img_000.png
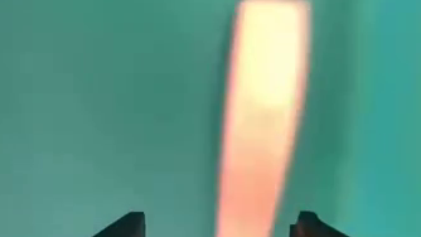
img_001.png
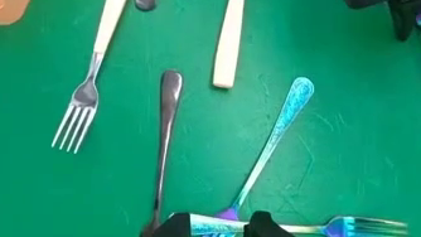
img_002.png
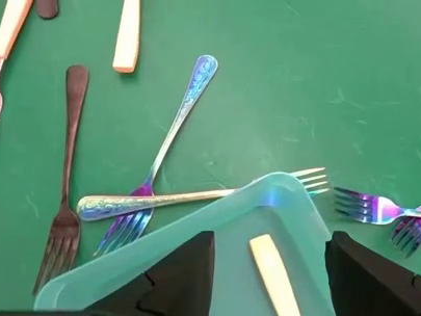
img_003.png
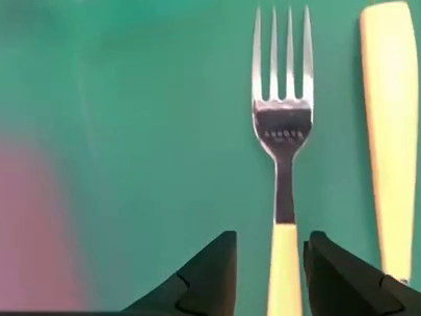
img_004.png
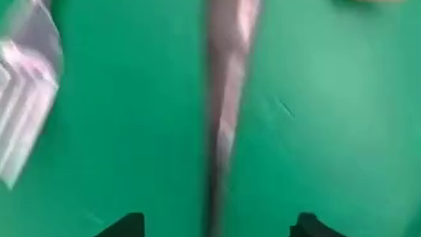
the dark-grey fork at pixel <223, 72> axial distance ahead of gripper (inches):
2.0
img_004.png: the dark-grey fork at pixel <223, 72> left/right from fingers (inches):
0.2 right
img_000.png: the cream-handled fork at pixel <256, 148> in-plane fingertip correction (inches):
0.5 right and 0.6 up
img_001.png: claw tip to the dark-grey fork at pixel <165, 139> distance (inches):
10.2
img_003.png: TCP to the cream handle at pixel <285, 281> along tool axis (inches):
0.8
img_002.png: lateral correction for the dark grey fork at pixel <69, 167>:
left
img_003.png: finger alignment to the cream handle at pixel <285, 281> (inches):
0.4 right and 1.1 down
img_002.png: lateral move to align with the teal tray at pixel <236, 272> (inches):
0.4 left
